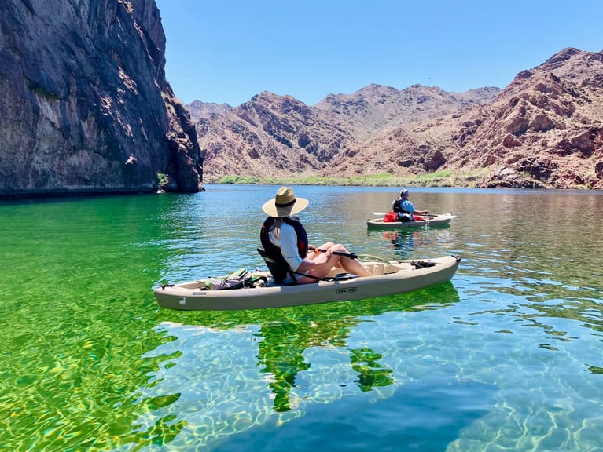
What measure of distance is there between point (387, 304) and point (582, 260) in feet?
28.7

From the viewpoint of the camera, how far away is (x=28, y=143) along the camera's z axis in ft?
161

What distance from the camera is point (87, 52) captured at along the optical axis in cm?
6073

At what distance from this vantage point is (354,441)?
511cm

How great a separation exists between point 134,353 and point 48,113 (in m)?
52.7

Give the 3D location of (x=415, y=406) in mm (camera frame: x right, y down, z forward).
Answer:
(1465, 2325, 5786)

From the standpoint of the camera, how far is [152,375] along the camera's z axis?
267 inches

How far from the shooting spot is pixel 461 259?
1534 centimetres

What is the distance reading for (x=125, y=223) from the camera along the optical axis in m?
27.5

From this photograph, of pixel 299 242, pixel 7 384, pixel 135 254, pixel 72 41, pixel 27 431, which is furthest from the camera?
pixel 72 41

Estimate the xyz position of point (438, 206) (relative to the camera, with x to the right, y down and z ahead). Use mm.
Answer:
(13344, -1878, 43497)

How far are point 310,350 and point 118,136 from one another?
2528 inches

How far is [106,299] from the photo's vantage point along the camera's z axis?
1088cm

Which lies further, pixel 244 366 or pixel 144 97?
pixel 144 97

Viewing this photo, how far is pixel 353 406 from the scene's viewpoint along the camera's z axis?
584 cm

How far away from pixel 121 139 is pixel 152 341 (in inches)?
2496

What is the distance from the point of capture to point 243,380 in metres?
6.58

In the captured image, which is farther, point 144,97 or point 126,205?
point 144,97

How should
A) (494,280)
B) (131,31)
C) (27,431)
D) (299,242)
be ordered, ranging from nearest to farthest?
(27,431), (299,242), (494,280), (131,31)

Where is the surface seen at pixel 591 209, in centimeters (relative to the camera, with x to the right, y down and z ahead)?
(2379, -138, 3622)

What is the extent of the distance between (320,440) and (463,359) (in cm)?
313

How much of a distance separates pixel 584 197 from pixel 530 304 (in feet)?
188

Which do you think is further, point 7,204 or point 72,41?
point 72,41
